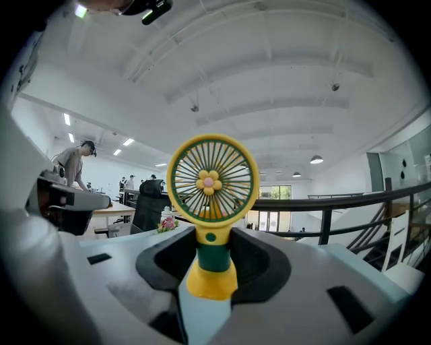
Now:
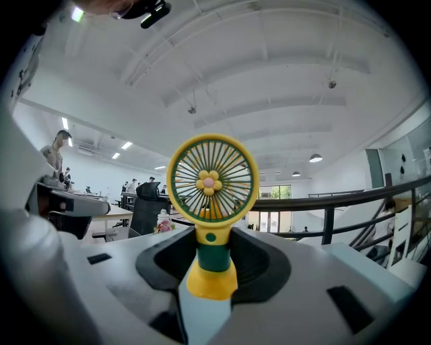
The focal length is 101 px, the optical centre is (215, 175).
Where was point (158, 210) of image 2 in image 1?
[161, 207]
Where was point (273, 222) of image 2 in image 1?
[272, 221]
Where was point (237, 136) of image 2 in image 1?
[238, 136]
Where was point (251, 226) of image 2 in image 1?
[250, 225]
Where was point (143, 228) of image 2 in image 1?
[145, 225]
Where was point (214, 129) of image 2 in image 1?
[215, 129]
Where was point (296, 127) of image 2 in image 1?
[298, 127]
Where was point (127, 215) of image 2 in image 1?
[129, 212]
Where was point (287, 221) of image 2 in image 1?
[286, 221]
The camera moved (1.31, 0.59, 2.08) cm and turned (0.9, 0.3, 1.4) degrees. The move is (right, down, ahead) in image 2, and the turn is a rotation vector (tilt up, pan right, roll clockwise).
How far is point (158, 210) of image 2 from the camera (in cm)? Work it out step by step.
Match in image 1: (161, 207)
Lens distortion: too large to triangulate
Depth ≈ 78.0 cm
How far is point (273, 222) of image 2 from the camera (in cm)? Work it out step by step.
Match in image 1: (272, 221)
Lens distortion: too large to triangulate
Depth ≈ 584.8 cm
